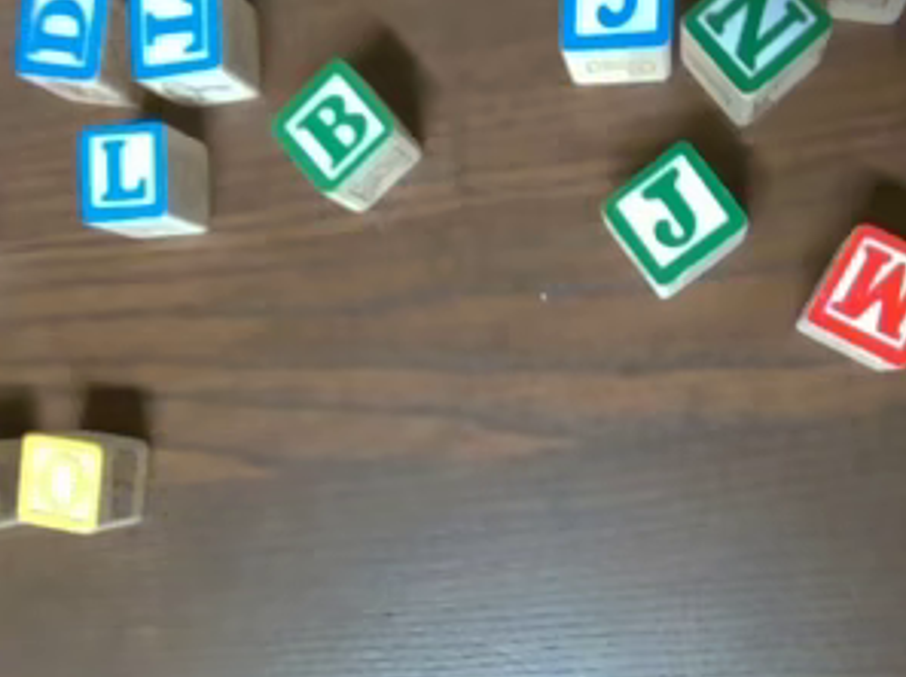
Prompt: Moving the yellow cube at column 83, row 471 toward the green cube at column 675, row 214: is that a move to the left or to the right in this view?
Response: Right.

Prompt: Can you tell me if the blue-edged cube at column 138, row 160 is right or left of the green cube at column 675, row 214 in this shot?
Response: Left.

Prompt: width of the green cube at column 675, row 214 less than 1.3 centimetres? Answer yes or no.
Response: No.

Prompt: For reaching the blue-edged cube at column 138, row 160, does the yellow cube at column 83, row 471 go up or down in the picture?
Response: Up.

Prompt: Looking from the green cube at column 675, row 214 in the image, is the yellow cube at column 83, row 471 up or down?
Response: Down.

